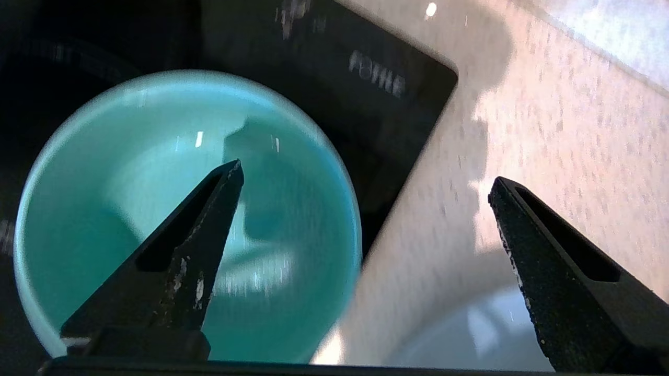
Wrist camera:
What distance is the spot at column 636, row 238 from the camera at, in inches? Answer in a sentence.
From the lens, the spot at column 636, row 238 is about 7.7 in away.
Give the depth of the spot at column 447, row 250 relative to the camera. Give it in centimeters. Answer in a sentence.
Looking through the camera, the spot at column 447, row 250 is about 18.0 cm away.
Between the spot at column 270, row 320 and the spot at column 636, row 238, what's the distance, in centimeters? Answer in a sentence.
The distance of the spot at column 270, row 320 from the spot at column 636, row 238 is about 20.9 cm.
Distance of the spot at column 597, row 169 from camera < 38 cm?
Yes.
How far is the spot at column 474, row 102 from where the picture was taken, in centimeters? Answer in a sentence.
The camera sees the spot at column 474, row 102 at a depth of 18.1 cm.
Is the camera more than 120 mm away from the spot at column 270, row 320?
Yes.
